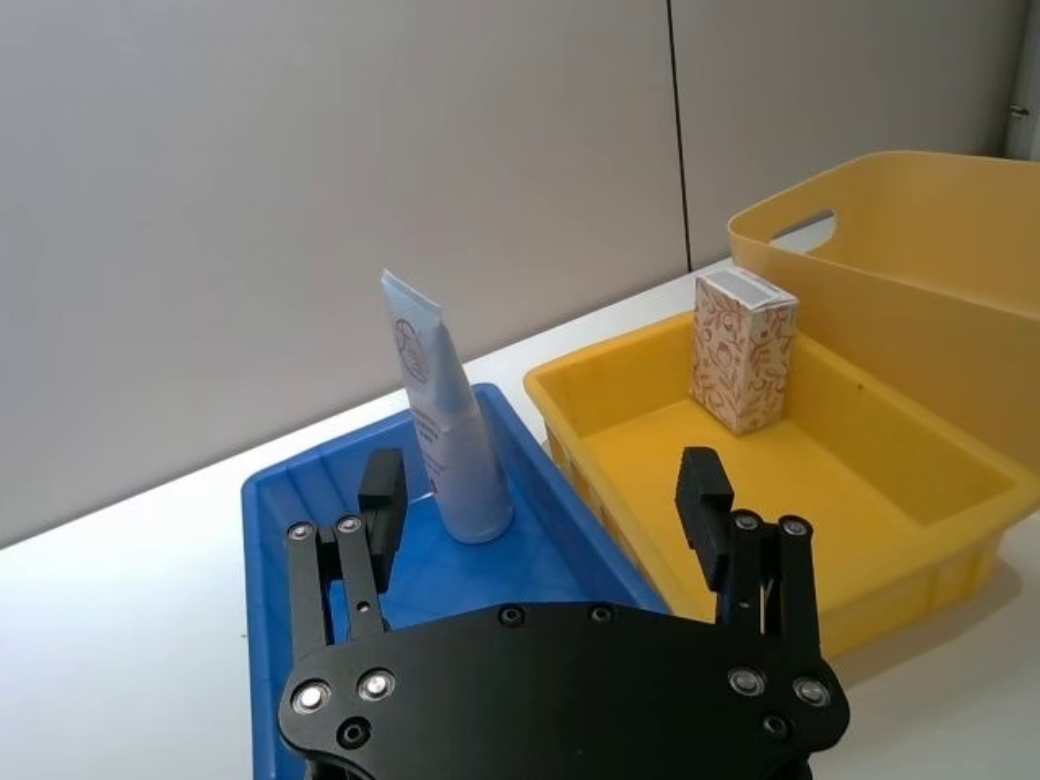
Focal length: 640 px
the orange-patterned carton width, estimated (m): 0.06
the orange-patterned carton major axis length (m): 0.10
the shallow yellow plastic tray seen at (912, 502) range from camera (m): 0.34
